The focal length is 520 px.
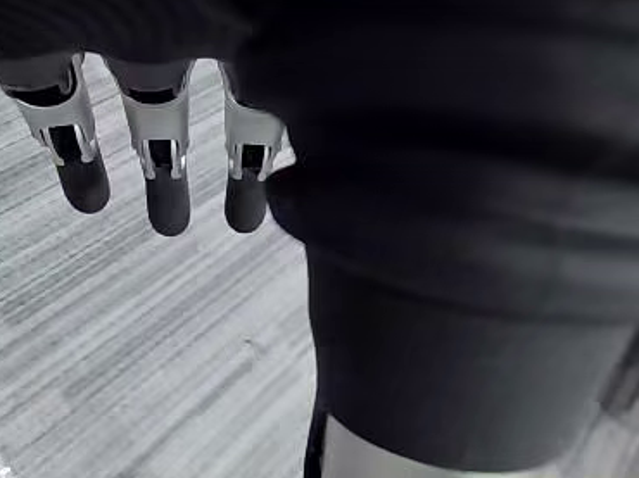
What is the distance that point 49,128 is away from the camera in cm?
13.7

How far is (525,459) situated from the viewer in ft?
0.219

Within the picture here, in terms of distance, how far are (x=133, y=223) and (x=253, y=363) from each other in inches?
9.87

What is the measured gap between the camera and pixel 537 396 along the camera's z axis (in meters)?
0.063

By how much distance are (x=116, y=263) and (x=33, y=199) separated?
0.398ft

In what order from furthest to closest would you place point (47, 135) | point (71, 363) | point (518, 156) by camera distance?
point (71, 363) → point (47, 135) → point (518, 156)

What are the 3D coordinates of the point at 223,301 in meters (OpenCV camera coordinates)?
(-0.134, 0.088, 0.711)

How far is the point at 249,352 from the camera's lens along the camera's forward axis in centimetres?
71.4

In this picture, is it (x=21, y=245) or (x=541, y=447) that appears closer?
(x=541, y=447)

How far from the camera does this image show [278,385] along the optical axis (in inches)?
28.74

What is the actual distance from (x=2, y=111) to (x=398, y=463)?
706mm

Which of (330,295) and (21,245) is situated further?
(21,245)

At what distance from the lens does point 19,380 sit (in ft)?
1.749

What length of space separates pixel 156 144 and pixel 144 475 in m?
0.544

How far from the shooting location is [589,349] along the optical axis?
6.3 cm

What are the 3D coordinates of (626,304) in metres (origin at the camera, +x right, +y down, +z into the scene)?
(0.033, 0.007, 0.059)

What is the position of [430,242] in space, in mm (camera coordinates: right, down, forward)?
(11, 1, 56)

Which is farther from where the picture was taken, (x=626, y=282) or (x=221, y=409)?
(x=221, y=409)

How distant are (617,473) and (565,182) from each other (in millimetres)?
1464

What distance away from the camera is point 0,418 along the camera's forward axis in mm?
512

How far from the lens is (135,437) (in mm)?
588

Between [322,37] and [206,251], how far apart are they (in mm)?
682

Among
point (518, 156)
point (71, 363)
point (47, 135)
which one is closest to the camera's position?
point (518, 156)
